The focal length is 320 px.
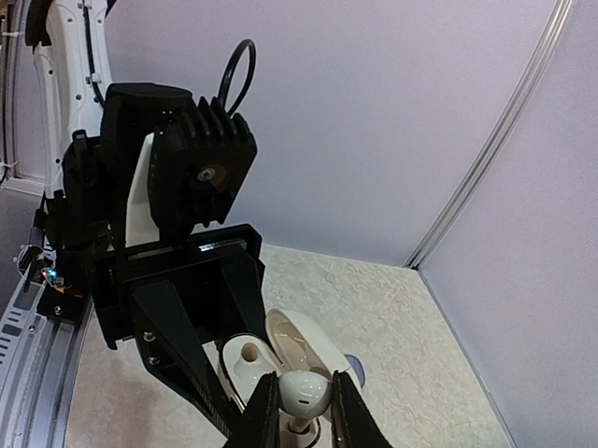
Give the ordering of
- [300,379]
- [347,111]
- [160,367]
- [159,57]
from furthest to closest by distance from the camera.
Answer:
[347,111]
[159,57]
[160,367]
[300,379]

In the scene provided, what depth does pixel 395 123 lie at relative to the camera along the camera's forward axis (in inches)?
23.97

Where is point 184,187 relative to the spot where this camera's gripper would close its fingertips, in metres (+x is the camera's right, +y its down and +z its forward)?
(-0.044, -0.066, 0.019)

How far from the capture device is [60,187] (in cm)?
29.6

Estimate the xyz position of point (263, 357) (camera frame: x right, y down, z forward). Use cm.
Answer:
(-1.4, 5.3, 11.7)

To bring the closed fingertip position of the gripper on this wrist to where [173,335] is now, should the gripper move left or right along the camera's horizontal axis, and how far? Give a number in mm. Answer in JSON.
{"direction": "left", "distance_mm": 54}

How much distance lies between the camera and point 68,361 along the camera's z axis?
0.294 m

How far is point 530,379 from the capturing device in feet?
1.501

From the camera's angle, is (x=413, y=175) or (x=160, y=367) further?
(x=413, y=175)

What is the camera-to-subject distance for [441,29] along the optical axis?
0.495 meters

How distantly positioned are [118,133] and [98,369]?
0.305 metres

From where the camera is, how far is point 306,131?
22.99 inches

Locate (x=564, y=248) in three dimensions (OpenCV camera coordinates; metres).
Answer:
(0.507, 0.050, 0.463)

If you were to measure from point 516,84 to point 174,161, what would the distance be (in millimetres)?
805

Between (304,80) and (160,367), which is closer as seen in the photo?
(160,367)

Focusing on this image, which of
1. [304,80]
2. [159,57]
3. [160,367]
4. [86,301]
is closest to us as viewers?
[160,367]

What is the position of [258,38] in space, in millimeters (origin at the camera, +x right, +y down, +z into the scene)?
(-69, -305, 465)

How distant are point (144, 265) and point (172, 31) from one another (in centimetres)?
46.0

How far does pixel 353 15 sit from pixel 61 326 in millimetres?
655

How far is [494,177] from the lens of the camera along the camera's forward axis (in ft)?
2.159

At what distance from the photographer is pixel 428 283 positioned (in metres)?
0.798

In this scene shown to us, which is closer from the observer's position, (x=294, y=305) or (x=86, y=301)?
(x=86, y=301)

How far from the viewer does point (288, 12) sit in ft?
1.460

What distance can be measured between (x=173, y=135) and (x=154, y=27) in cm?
47.0

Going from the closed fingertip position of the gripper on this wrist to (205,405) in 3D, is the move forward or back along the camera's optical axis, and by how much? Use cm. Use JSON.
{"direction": "forward", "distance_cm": 2.6}

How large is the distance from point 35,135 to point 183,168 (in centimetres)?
61.0

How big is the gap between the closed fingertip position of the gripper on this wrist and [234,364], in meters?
0.032
